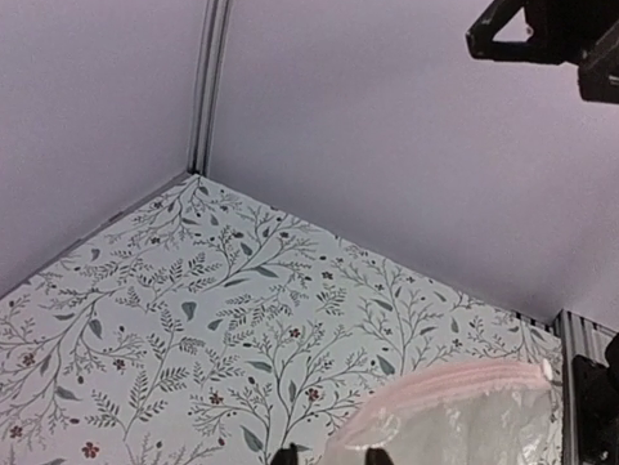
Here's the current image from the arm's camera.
(1) Guess how far pixel 265,423 is from the lens. Use cm.
Solution: Approximately 42.1 cm
(2) Along the viewing direction, how far away is pixel 408,129 (cm)?
Solution: Approximately 65.4 cm
(3) What's the distance from my viewpoint to pixel 319,130 (cm)?
Solution: Approximately 71.1 cm
